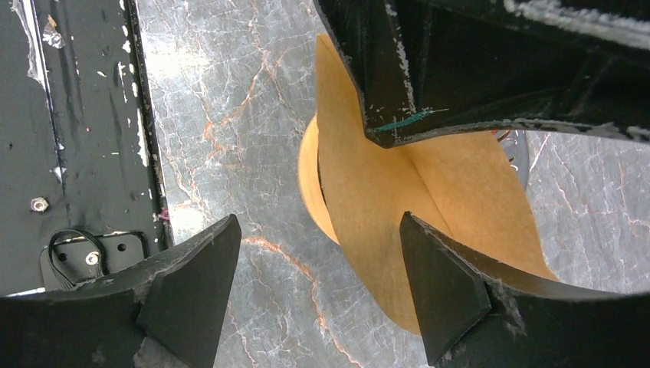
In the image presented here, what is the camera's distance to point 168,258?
0.09m

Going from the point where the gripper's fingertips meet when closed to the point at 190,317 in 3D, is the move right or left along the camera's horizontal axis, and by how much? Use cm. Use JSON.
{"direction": "left", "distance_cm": 3.6}

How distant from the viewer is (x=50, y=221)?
0.812ft

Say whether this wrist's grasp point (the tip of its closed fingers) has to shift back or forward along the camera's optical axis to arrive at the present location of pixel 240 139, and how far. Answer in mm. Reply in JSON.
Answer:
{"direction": "forward", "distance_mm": 138}

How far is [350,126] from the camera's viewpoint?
0.477 feet

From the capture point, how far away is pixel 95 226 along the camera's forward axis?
0.848ft

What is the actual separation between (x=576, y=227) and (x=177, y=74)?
0.46 metres

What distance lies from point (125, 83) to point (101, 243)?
12.8 cm

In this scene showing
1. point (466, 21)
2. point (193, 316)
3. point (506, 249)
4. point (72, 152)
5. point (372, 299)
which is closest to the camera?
point (466, 21)

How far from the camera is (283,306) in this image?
0.993 feet

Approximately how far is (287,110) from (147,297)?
244 millimetres

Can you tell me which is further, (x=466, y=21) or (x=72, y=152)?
(x=72, y=152)

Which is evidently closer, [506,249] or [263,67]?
[506,249]

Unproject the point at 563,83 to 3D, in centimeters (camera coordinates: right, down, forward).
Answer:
(4.6, -1.9, 6.3)

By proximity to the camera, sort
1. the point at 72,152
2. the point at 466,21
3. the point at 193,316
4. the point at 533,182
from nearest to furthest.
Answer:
the point at 466,21, the point at 193,316, the point at 72,152, the point at 533,182

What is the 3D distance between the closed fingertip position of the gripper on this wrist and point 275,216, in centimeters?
15.4

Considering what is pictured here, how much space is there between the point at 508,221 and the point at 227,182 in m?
0.22

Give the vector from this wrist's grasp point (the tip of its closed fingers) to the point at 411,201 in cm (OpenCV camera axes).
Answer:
(4.5, -0.9, 1.2)

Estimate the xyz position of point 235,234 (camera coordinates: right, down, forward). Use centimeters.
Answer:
(-3.7, 2.1, 14.1)

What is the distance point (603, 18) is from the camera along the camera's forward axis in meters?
0.05

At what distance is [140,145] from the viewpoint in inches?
10.48

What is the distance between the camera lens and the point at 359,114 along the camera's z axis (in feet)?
0.48

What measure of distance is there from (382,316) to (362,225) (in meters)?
0.22

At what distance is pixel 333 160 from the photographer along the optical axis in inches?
5.52

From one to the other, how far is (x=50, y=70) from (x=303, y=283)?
0.866 ft

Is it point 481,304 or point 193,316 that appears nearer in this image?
point 481,304

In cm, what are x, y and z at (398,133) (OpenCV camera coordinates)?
(2.7, -1.9, 12.0)
